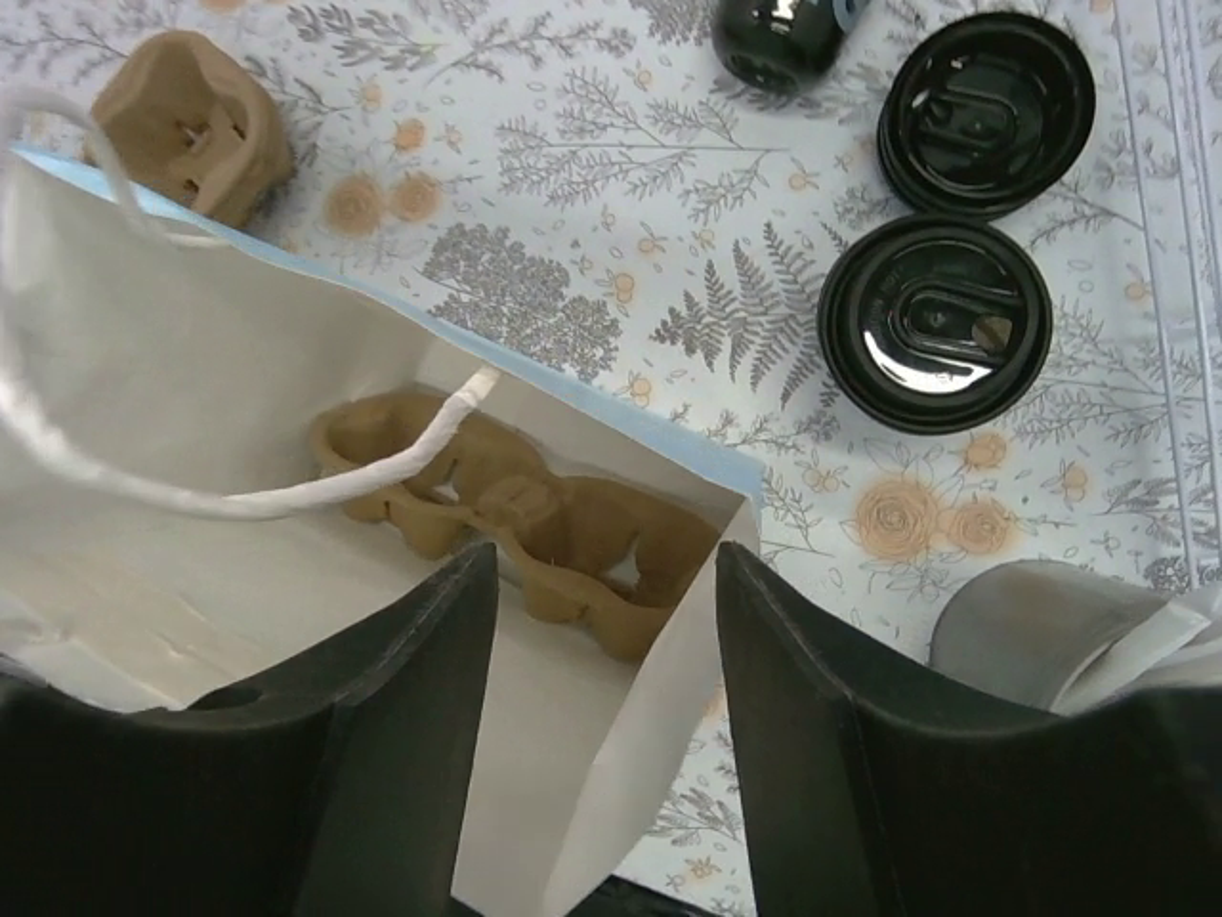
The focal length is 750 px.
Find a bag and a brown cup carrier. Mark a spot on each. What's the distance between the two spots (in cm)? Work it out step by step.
Bag: at (184, 358), depth ≈ 27.6 cm
Brown cup carrier: at (188, 119), depth ≈ 45.2 cm
Difference in the image plane ≈ 19.8 cm
Depth difference = 45.2 − 27.6 = 17.6 cm
Distance = √(difference in the image plane² + depth difference²) = √(19.8² + 17.6²) = 26.5 cm
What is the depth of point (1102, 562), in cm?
37.2
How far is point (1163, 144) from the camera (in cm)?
37.0
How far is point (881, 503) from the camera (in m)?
0.395
